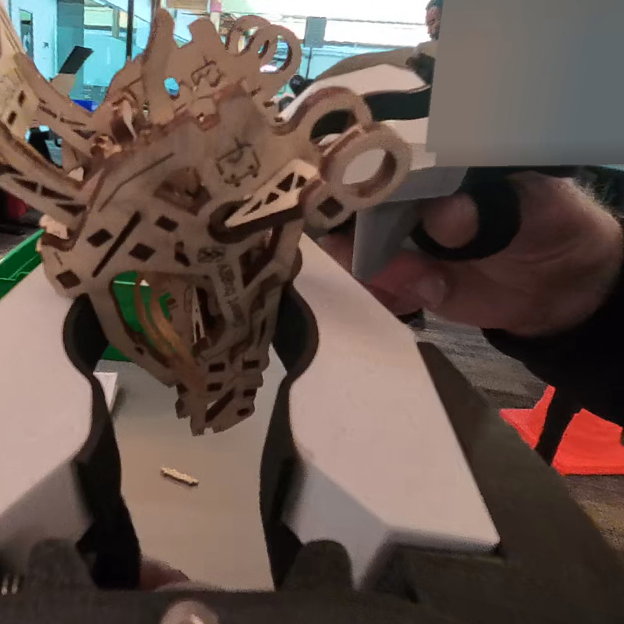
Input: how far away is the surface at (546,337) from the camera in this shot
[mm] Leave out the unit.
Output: 292
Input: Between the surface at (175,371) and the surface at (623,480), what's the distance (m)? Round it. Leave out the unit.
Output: 2.00
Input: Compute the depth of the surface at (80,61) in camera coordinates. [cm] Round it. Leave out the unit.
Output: 319
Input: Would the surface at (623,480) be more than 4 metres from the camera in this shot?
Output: no
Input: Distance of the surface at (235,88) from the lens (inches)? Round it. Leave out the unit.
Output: 3
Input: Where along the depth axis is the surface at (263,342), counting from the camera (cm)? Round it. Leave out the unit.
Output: 12
